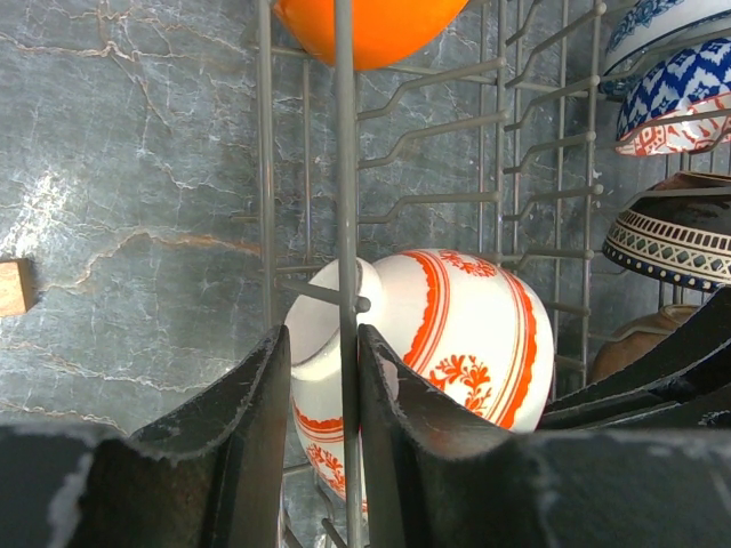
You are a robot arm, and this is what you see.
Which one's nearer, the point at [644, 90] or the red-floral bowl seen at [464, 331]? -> The red-floral bowl seen at [464, 331]
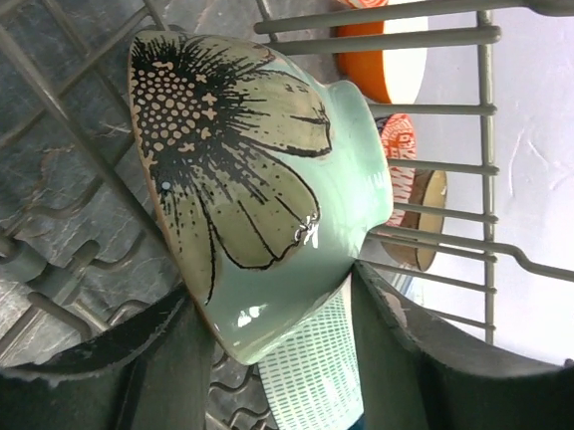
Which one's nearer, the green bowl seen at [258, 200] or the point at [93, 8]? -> The green bowl seen at [258, 200]
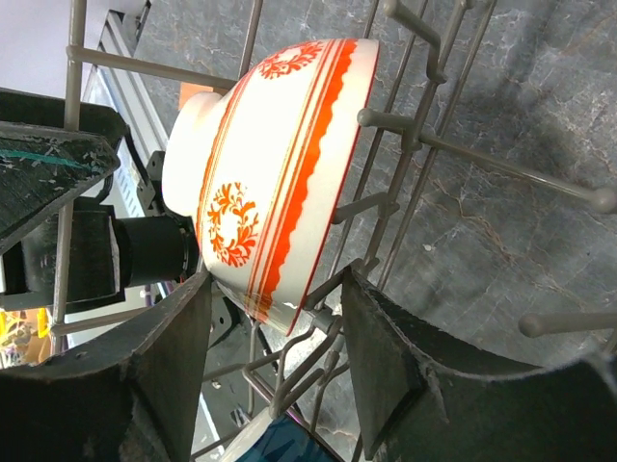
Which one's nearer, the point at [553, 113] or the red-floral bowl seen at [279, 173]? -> The red-floral bowl seen at [279, 173]
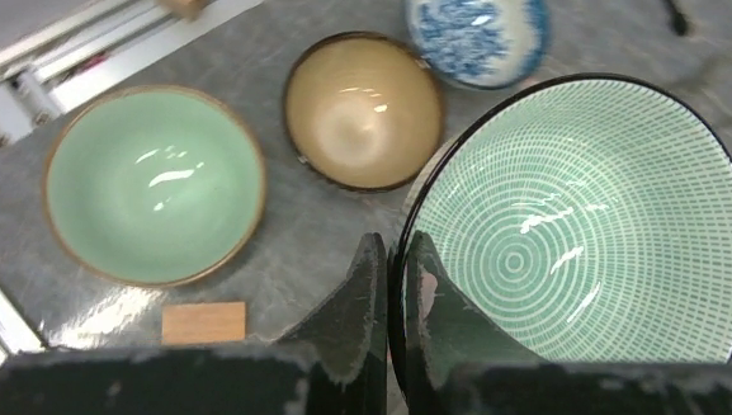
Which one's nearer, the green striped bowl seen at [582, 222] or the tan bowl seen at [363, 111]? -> The green striped bowl
